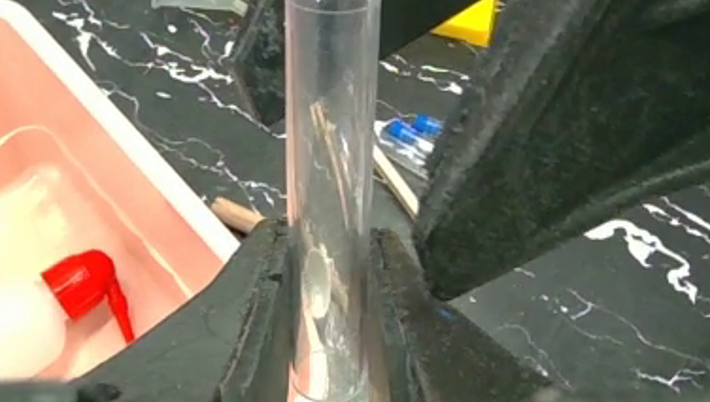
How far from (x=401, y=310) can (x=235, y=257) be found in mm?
34

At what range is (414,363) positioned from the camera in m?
0.09

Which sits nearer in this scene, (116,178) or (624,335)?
(116,178)

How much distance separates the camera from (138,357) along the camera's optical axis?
8.7cm

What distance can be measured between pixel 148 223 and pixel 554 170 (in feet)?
1.27

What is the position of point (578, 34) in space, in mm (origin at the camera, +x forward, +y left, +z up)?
(82, -23, 17)

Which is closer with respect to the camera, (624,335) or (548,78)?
(548,78)

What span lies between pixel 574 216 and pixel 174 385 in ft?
0.16

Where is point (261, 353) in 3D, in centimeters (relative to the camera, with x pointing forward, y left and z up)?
(9.0, 1.0, -1.6)

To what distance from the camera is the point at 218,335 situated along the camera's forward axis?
0.307 ft

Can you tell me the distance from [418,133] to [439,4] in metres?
0.44

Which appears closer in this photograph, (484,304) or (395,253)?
(395,253)

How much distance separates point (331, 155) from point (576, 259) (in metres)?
0.45

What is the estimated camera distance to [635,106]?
0.09 m

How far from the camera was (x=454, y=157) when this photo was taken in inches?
3.48

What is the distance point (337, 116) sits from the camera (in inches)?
4.29

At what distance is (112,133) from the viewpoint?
0.39m

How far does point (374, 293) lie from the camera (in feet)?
0.38

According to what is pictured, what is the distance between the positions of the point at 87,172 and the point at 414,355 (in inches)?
17.43

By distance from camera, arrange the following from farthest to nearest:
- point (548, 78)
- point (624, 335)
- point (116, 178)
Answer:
1. point (624, 335)
2. point (116, 178)
3. point (548, 78)

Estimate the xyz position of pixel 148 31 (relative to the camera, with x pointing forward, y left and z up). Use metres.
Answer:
(0.600, 0.154, 0.127)

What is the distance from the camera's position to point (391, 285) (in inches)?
4.36

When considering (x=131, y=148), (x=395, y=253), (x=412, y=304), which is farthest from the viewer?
(x=131, y=148)
